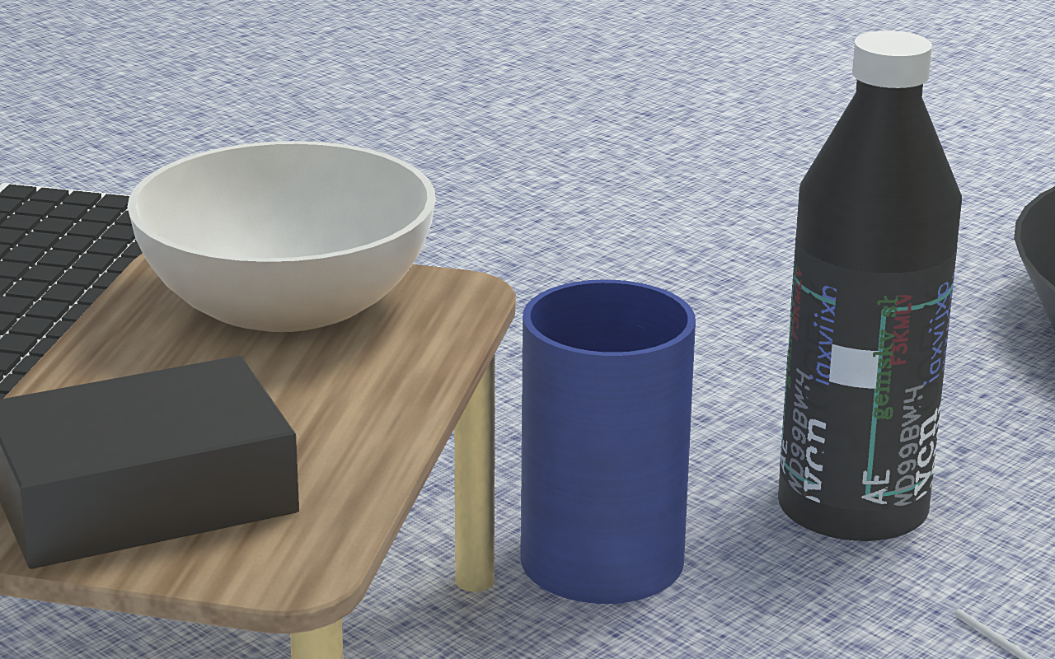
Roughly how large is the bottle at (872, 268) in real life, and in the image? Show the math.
Actual size: about 21.3 cm
Opposite edges: (846, 539), (896, 31)
Size in the image = sqrt((896 - 846)^2 + (539 - 31)^2) = 510 px
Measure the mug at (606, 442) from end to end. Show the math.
Actual size: about 13.0 cm
Opposite edges: (605, 603), (609, 280)
Size in the image = sqrt((609 - 605)^2 + (603 - 280)^2) = 323 px
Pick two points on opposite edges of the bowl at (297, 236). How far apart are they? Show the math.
Actual size: about 10.4 cm
Opposite edges: (135, 236), (426, 236)
Size in the image = 426 - 135 = 291 px
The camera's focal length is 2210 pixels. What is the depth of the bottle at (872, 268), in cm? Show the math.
Distance from the camera = focal length * actual size / size in the image = 2210 * 21.3 / 510 = 92.3 cm
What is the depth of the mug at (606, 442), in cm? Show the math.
Distance from the camera = focal length * actual size / size in the image = 2210 * 13.0 / 323 = 88.9 cm
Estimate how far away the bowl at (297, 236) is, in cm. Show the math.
Distance from the camera = focal length * actual size / size in the image = 2210 * 10.4 / 291 = 79.0 cm
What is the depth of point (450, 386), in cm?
77.4
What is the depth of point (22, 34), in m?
1.495
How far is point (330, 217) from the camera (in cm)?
86.2
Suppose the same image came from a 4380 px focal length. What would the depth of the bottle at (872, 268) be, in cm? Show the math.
Distance from the camera = focal length * actual size / size in the image = 4380 * 21.3 / 510 = 182.9 cm
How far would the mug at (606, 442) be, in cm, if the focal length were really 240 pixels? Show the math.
Distance from the camera = focal length * actual size / size in the image = 240 * 13.0 / 323 = 9.7 cm
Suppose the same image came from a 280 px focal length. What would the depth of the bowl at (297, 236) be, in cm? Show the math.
Distance from the camera = focal length * actual size / size in the image = 280 * 10.4 / 291 = 10.0 cm
